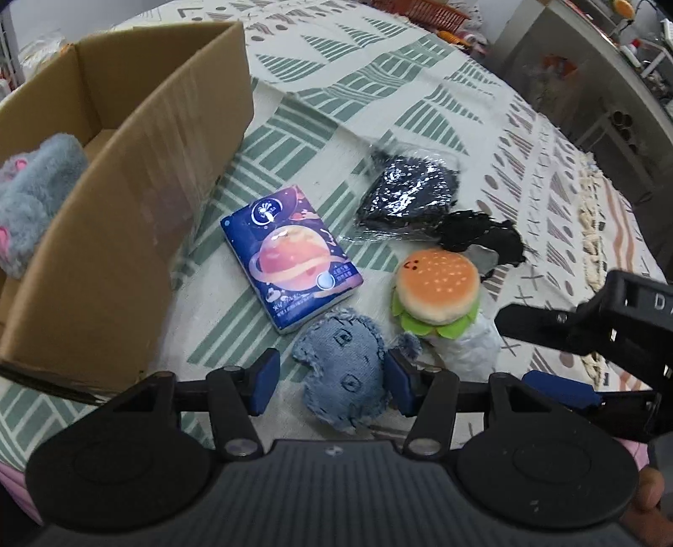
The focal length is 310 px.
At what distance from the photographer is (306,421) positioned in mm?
142

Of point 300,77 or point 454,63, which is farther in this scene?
point 454,63

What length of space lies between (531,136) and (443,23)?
0.33 metres

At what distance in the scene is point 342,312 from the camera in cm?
16.1

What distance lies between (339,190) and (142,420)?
0.588ft

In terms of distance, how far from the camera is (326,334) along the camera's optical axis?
0.493ft

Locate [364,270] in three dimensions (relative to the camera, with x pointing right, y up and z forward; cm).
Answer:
(1.8, 0.6, 18.5)

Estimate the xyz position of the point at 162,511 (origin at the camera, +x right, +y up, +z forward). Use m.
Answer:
(-0.030, -0.040, 0.037)

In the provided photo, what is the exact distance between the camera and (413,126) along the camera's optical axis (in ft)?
0.80

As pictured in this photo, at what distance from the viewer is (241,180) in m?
0.19

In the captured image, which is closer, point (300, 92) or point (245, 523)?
point (245, 523)

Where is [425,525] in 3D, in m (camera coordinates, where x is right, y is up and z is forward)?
(0.015, -0.040, 0.038)

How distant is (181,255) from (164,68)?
5.08 inches

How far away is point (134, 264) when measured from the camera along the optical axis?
99mm

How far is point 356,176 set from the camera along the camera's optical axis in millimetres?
211

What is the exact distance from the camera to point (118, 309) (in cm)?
9.1

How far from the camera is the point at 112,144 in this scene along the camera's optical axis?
7.0 cm

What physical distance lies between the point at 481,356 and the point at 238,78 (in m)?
0.21

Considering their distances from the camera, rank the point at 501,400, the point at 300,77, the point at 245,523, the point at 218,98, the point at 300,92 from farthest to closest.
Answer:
the point at 300,77
the point at 300,92
the point at 218,98
the point at 501,400
the point at 245,523

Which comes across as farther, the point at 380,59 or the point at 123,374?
the point at 380,59

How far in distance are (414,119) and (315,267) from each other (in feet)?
0.62

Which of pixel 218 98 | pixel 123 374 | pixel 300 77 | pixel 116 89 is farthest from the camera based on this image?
pixel 300 77
